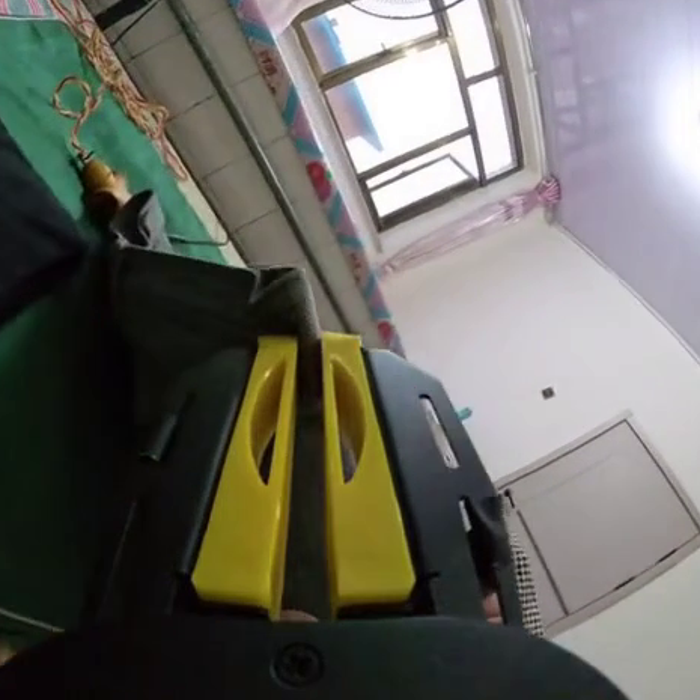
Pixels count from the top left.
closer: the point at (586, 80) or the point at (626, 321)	the point at (586, 80)
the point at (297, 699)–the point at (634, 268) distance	17.7 feet
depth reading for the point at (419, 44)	11.9 feet
